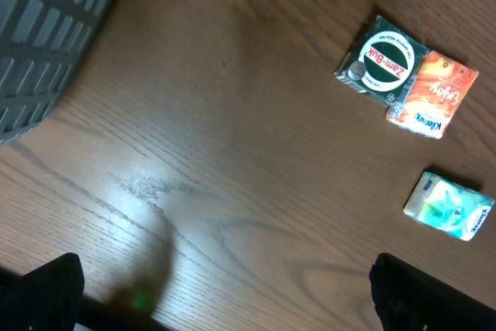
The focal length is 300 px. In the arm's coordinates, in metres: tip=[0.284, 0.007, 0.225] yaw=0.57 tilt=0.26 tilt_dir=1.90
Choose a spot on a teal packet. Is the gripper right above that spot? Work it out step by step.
Teal packet: at (445, 206)
Where the gripper would land: (210, 153)
Gap right in the picture ≈ 0.253 m
Gap up in the picture ≈ -0.053 m
Picture right, in the arm's axes = (cos(yaw), sin(yaw)) = (cos(0.57), sin(0.57)) = (0.842, 0.540)
Picture up, in the arm's axes = (-sin(yaw), cos(yaw)) = (-0.540, 0.842)
Move = gap right · picture right + gap up · picture up = 0.253 · (0.842, 0.540) + (-0.053) · (-0.540, 0.842) = (0.242, 0.092) m
Goal = tip + move = (0.284, 0.007) + (0.242, 0.092) = (0.526, 0.099) m
Length of the move = √(0.242² + 0.092²) = 0.259 m
Lined up (within 0.02 m)? 0.259 ≥ 0.02, so no
